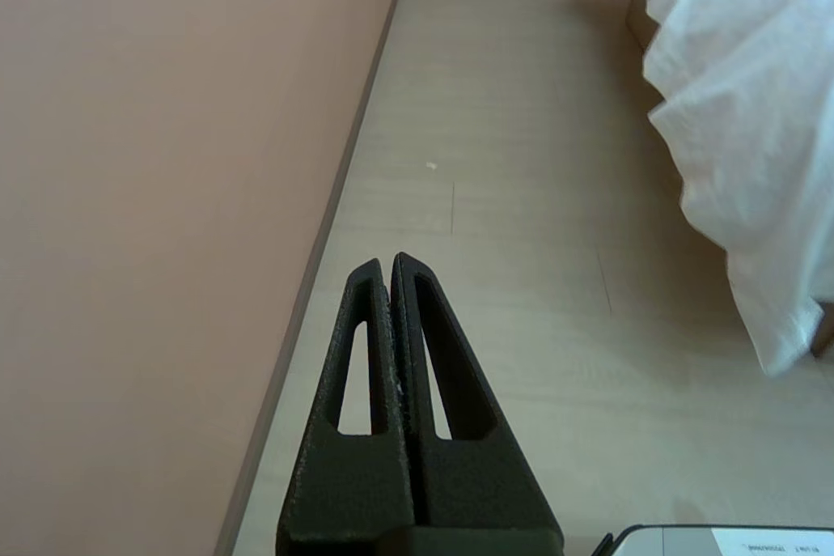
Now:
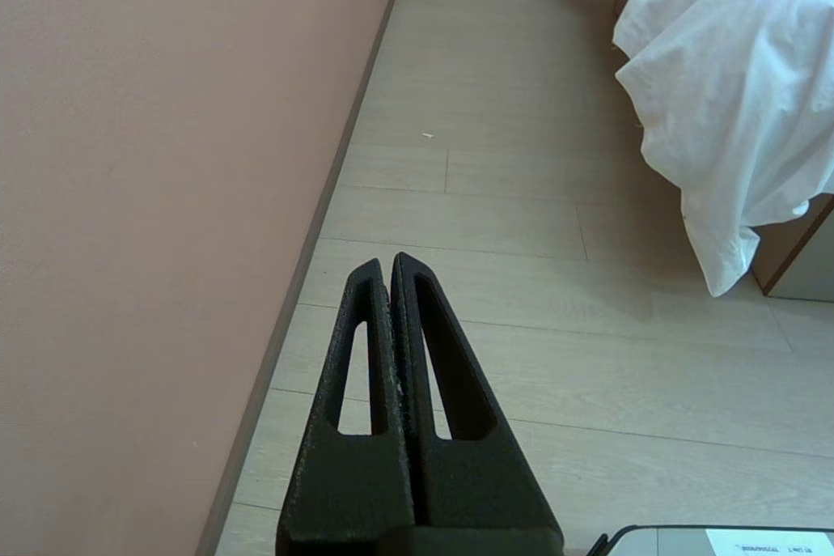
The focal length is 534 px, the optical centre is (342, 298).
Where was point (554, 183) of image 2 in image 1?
[571, 222]
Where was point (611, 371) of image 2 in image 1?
[646, 453]
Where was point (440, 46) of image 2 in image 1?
[443, 64]
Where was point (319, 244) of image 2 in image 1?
[313, 296]
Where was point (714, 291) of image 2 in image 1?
[767, 369]
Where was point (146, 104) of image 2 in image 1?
[72, 211]
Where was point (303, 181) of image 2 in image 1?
[294, 232]
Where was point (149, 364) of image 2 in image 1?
[87, 529]
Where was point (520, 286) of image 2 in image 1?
[538, 347]
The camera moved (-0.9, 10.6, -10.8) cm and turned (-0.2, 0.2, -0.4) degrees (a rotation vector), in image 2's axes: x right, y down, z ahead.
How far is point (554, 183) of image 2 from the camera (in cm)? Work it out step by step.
Match in image 1: (571, 222)
Lens distortion: small
Without the rotation = (571, 222) rotated by (0.2, -0.2, 0.4) degrees = (569, 222)
Parallax in y = 222 - 183 = 39 px
Pixels from centre = 222 - 298 = -76 px
Depth = (focal length × move down - pixels from centre × move ahead) / parallax = (534 × 10.6 - (-76) × (-10.8)) / 39 = (5660.4 - 820.8) / 39 = 4839.6 / 39 = 124.1 cm
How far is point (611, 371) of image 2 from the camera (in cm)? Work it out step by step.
Match in image 1: (646, 453)
Lens distortion: small
Without the rotation = (646, 453) rotated by (0.2, -0.2, 0.4) degrees = (642, 453)
Parallax in y = 453 - 371 = 82 px
Pixels from centre = 453 - 298 = 155 px
Depth = (focal length × move down - pixels from centre × move ahead) / parallax = (534 × 10.6 - 155 × (-10.8)) / 82 = (5660.4 - (-1674)) / 82 = 7334.4 / 82 = 89.4 cm
